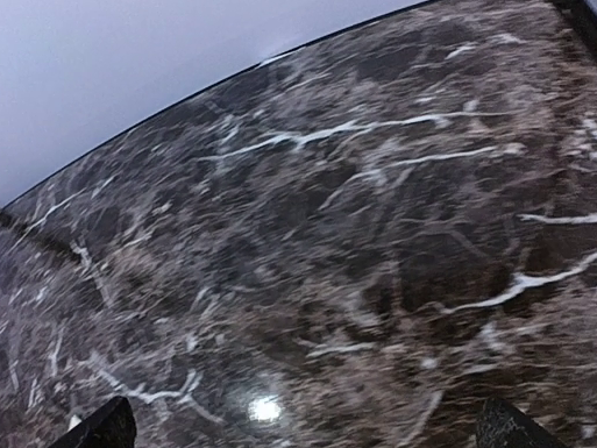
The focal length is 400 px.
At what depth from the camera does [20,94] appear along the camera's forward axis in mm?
504

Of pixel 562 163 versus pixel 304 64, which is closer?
pixel 562 163

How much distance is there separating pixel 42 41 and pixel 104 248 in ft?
0.985

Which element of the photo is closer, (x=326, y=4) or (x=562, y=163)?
(x=562, y=163)

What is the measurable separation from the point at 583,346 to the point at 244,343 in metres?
0.240

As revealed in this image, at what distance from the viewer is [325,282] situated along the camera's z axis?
29.2 centimetres

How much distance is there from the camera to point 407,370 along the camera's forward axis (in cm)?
23.6

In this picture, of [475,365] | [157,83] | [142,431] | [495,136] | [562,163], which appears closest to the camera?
[475,365]

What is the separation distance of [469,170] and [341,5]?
272 millimetres

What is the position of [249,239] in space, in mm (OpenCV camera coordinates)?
(-42, 13, 345)

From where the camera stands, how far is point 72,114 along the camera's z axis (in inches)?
21.72

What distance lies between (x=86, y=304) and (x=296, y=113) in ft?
1.067

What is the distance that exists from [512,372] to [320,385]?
12.7 centimetres

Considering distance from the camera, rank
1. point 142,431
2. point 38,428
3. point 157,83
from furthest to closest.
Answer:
1. point 157,83
2. point 38,428
3. point 142,431

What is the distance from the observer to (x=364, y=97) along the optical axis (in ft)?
1.172

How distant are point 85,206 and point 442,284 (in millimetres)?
490

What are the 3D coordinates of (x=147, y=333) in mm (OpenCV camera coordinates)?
(-145, 105, 354)

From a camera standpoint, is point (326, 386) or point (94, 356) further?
point (94, 356)

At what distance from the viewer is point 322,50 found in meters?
0.418

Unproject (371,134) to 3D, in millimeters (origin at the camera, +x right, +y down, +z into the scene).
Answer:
(63, -77, 333)

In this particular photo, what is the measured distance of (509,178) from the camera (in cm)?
25.8

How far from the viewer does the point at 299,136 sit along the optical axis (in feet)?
1.219

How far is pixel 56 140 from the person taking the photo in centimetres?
59.9
